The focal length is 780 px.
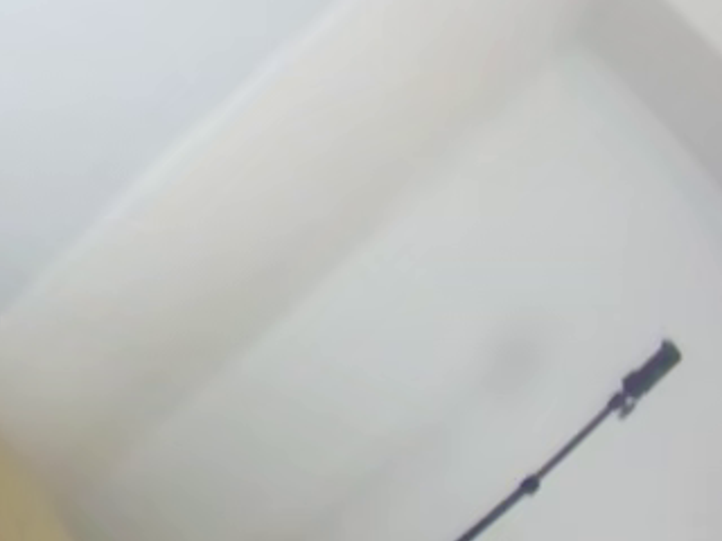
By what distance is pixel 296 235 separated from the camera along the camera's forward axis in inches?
52.49

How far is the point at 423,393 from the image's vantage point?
5.425 ft

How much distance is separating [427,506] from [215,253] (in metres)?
0.80

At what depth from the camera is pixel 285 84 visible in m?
0.88

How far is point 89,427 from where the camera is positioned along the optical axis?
128.3 centimetres

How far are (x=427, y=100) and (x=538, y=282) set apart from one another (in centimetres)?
54.7

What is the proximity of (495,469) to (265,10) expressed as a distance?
3.842 ft

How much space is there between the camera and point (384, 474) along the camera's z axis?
162.1 centimetres

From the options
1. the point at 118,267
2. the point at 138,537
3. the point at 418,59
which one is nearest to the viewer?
the point at 118,267

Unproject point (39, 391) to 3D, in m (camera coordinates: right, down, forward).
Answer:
(-0.438, 0.164, 0.990)

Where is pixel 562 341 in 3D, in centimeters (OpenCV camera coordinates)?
(45.6, 13.4, 168.9)

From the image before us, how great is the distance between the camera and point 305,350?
5.417ft

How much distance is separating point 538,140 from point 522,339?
17.38 inches

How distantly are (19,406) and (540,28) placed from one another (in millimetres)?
1255

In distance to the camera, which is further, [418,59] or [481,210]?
[481,210]

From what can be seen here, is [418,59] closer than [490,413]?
Yes

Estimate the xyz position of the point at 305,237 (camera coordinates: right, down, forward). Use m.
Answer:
(-0.097, -0.056, 1.387)

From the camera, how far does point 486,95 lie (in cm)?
161.8

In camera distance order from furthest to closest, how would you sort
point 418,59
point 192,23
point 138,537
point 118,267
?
point 138,537, point 418,59, point 118,267, point 192,23

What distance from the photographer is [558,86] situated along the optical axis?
1.79 metres

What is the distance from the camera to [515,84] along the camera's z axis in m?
1.74

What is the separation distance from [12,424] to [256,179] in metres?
0.49

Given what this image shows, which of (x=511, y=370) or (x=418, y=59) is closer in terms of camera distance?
(x=418, y=59)
